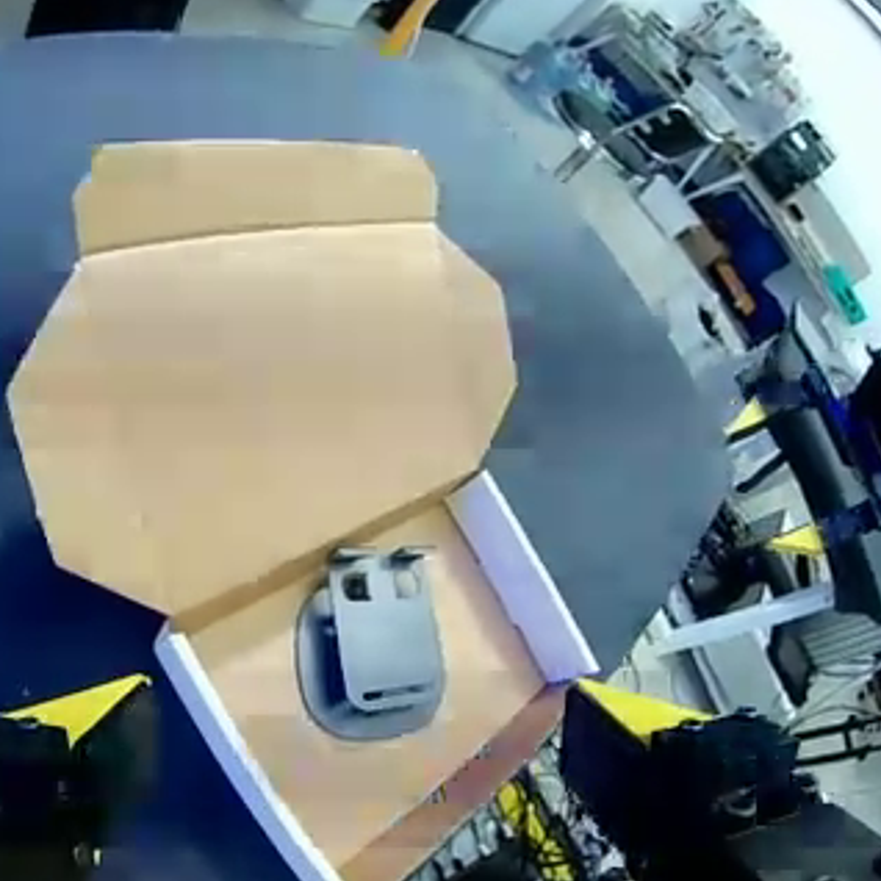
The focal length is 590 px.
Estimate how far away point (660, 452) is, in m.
0.52
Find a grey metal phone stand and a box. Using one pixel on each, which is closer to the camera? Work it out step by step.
Grey metal phone stand: at (367, 630), depth: about 26.8 cm
Box: at (261, 383), depth: about 22.6 cm
Compare the depths: 22.6 < 26.8
Answer: box
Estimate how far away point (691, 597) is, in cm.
161.6
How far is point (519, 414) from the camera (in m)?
0.42
